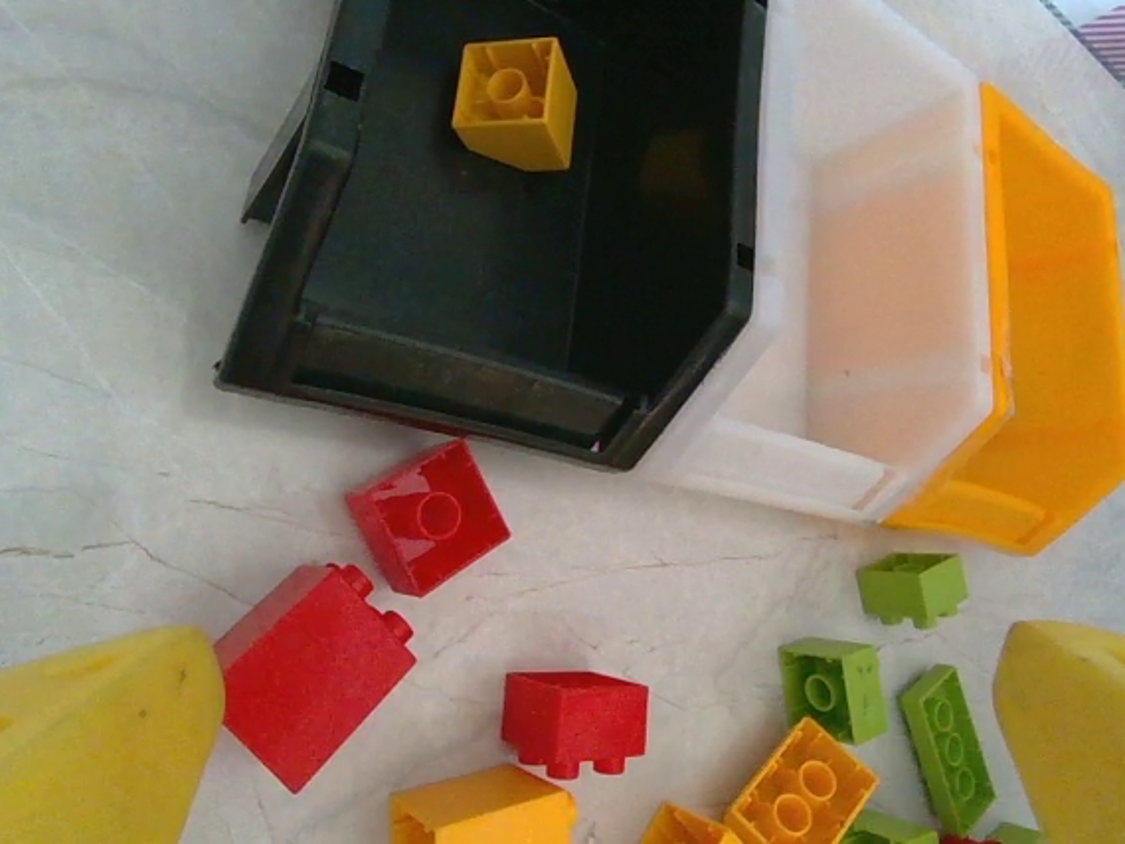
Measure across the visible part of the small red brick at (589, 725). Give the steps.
True span ≈ 4.3 cm
Endpoints: (501, 725), (645, 725)
Span in the image = 645 - 501 = 144 px
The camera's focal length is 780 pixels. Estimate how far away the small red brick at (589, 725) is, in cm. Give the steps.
Distance = focal length × true span / span in the image = 780 × 4.3 / 144 = 23.3 cm
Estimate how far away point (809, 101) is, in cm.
32.1
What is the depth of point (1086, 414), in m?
0.352
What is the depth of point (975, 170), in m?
0.297
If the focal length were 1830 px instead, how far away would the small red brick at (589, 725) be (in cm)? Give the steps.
Distance = focal length × true span / span in the image = 1830 × 4.3 / 144 = 54.6 cm
